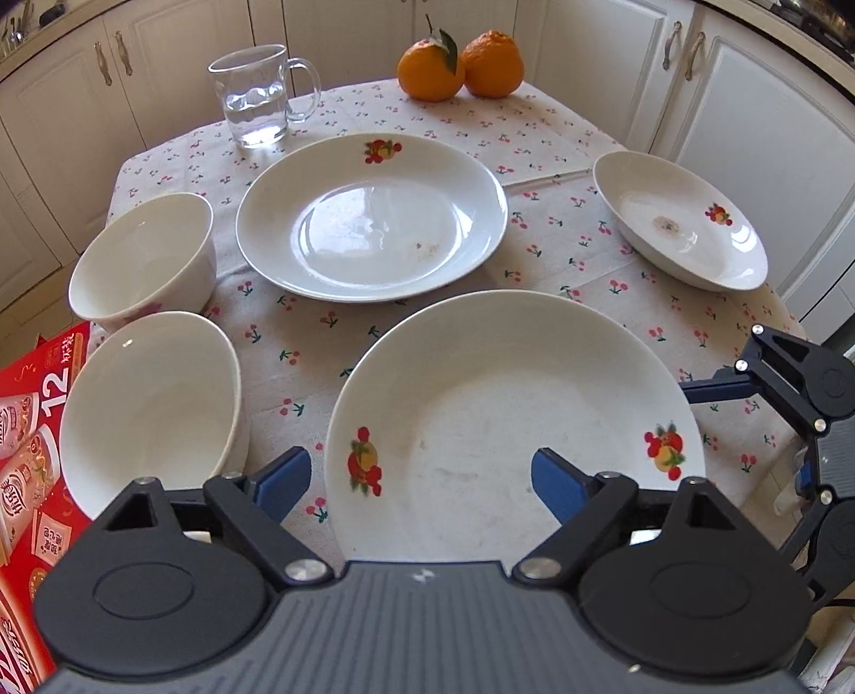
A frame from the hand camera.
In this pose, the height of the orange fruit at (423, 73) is 7.4 centimeters.
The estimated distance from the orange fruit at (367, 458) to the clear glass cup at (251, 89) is 34.4 centimeters.
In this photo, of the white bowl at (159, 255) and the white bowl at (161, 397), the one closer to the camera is the white bowl at (161, 397).
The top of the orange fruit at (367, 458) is 1.8 centimeters above the table.
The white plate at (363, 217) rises 3.0 centimeters from the table.
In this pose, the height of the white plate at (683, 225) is 3.3 centimeters.
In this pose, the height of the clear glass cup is 9.6 centimeters.
